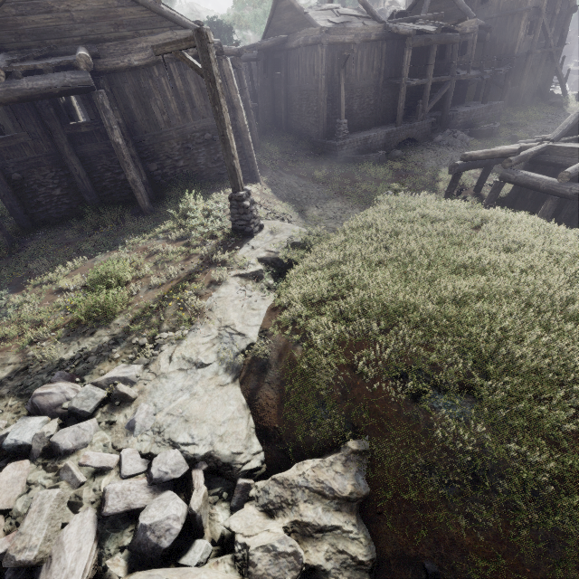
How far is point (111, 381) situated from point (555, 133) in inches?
745

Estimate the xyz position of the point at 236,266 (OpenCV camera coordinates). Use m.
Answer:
(-1.40, -0.61, 7.64)

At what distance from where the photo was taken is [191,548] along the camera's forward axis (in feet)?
11.7

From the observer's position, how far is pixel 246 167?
14.0m

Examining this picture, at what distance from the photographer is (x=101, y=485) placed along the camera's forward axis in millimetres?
3688

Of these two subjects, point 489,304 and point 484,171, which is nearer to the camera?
point 489,304

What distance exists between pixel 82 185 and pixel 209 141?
5.43 meters

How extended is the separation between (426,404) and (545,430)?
1303 millimetres

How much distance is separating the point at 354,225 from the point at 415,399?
186 inches

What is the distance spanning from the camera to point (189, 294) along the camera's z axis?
6.44m

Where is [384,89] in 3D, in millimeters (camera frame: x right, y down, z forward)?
(6934, -14698, 21234)

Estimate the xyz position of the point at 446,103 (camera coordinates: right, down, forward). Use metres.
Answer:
(11.83, -14.01, 21.81)

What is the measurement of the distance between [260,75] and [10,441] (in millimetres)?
24698

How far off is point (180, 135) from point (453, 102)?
81.4 feet

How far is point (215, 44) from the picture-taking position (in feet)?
37.1

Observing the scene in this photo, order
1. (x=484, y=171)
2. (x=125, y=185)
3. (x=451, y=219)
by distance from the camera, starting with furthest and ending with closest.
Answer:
(x=484, y=171)
(x=125, y=185)
(x=451, y=219)

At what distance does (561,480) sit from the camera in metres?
3.21

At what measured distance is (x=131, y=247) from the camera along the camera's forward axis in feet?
29.6

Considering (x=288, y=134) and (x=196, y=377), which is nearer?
(x=196, y=377)

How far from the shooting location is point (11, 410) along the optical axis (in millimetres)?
4613

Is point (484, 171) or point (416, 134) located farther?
point (416, 134)

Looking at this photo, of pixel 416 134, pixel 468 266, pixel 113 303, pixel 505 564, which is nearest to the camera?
pixel 505 564

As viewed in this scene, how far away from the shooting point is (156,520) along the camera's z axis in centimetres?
344
